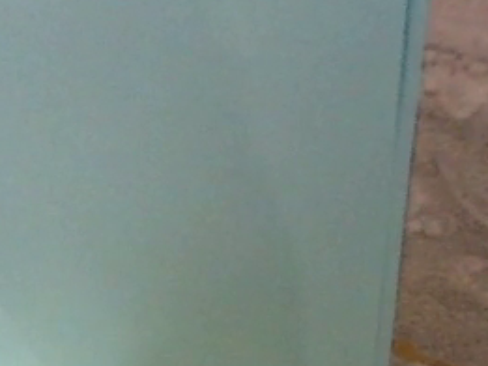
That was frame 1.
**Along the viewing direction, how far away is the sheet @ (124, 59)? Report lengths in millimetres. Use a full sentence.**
From where the picture was taken, the sheet @ (124, 59) is about 81 mm away.

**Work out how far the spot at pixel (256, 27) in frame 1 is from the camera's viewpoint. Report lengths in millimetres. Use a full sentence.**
From the look of it, the spot at pixel (256, 27) in frame 1 is 71 mm from the camera.

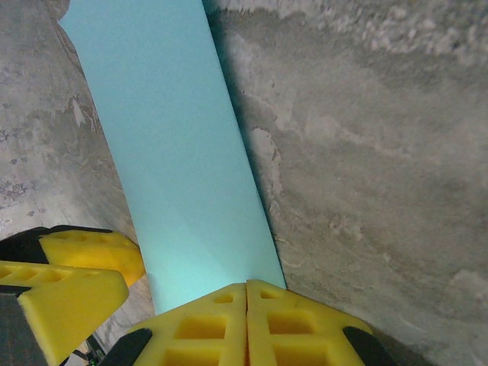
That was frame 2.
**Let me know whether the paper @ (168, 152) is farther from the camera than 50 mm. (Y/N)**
Y

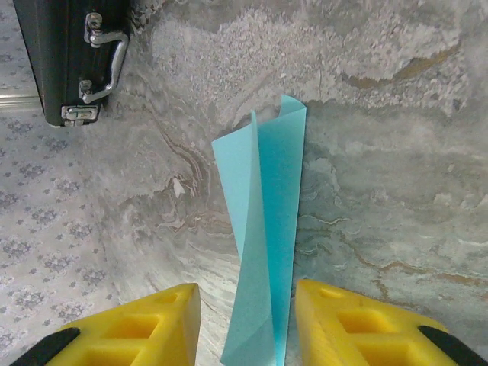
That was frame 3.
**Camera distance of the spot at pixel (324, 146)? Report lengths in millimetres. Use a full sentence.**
The picture puts the spot at pixel (324, 146) at a depth of 133 mm.

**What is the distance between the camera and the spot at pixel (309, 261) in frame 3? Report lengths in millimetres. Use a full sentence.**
In camera coordinates, the spot at pixel (309, 261) in frame 3 has a depth of 156 mm.

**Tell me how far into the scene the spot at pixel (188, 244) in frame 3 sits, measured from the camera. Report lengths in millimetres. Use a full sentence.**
Looking through the camera, the spot at pixel (188, 244) in frame 3 is about 283 mm away.

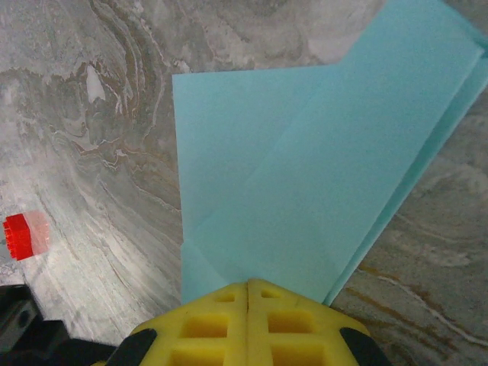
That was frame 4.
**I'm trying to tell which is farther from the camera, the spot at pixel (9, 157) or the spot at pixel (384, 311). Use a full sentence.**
Between the spot at pixel (9, 157) and the spot at pixel (384, 311), the one lying at greater depth is the spot at pixel (9, 157).

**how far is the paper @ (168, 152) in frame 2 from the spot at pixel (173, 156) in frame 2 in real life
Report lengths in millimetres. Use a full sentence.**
In the real scene, the spot at pixel (173, 156) in frame 2 and the paper @ (168, 152) in frame 2 are separated by 3 mm, point to point.

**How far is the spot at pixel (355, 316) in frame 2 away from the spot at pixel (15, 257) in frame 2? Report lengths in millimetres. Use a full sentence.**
The direct distance between the spot at pixel (355, 316) in frame 2 and the spot at pixel (15, 257) in frame 2 works out to 188 mm.

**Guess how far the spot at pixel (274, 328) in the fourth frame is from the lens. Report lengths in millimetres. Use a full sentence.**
Seen from the camera, the spot at pixel (274, 328) in the fourth frame lies at a depth of 71 mm.

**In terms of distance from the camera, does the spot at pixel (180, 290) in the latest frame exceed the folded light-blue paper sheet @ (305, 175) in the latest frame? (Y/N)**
Y

